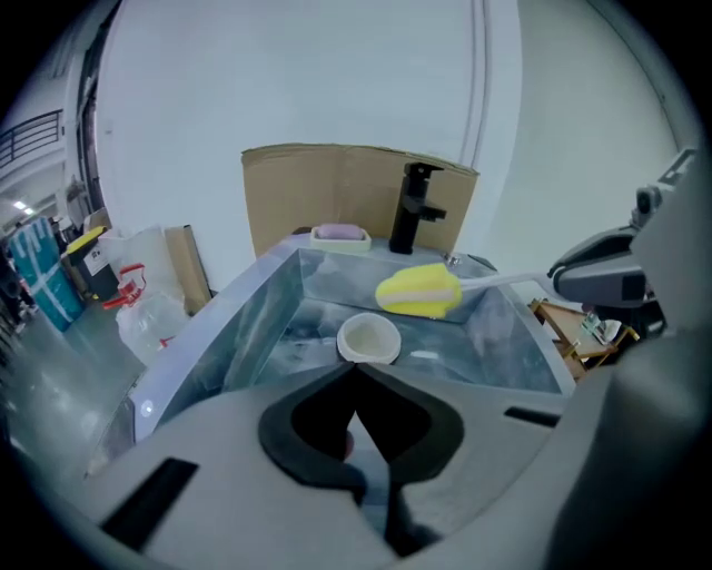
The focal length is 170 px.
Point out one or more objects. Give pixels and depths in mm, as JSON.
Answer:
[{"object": "brush", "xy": [417, 291], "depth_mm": 164}, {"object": "cup", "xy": [368, 338], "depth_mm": 285}, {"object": "sink", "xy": [250, 318], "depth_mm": 197}]

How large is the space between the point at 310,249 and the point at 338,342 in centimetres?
18.3

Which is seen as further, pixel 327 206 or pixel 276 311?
pixel 327 206

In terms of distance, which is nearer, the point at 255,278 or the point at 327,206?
the point at 255,278

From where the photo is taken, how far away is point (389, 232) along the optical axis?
41.7 centimetres

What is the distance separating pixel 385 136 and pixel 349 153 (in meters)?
0.096

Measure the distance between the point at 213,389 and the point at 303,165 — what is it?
18.22 inches

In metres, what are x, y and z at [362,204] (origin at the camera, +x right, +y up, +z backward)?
(0.017, 0.194, -0.390)

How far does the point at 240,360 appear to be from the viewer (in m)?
0.179

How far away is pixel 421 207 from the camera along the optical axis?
0.625 ft

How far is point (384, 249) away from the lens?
348mm

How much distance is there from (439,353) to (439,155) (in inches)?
17.65

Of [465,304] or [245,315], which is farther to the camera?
[465,304]

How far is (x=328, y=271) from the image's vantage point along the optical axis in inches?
13.39

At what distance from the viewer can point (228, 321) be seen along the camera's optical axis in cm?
15.6

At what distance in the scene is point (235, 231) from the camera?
0.499 m

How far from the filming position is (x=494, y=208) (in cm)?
34.3

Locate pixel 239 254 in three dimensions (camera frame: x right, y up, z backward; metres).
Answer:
(-0.433, 0.107, -0.553)
